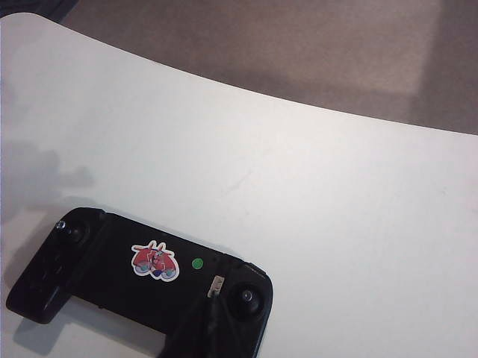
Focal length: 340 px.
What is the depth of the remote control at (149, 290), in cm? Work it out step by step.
Physical span ≈ 20.8 cm
Endpoints: (35, 255), (264, 326)
Span in pixels = √((264 - 35)² + (326 - 255)²) = 240 px
Depth = focal length × physical span / span in pixels = 340 × 20.8 / 240 = 29.5 cm
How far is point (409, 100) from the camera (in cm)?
118.6
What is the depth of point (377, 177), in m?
0.360
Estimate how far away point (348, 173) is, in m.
0.364
